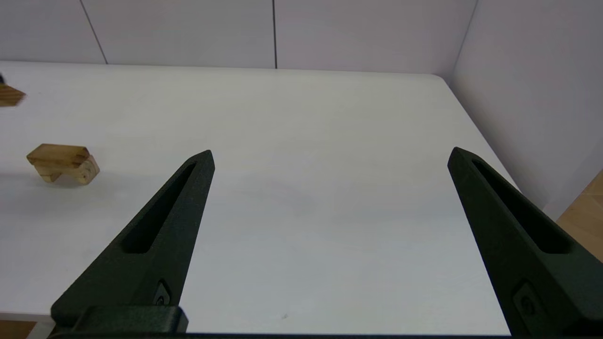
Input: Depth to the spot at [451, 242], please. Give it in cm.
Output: About 30.6 cm.
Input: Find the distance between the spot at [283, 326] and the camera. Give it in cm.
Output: Somewhere near 24.3 cm.
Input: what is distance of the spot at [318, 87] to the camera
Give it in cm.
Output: About 59.4 cm.
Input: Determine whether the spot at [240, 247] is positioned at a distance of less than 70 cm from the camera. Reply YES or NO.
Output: YES.
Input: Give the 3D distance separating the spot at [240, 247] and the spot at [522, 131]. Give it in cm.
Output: ~41.2 cm
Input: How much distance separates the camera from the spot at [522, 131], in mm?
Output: Somewhere near 424 mm.
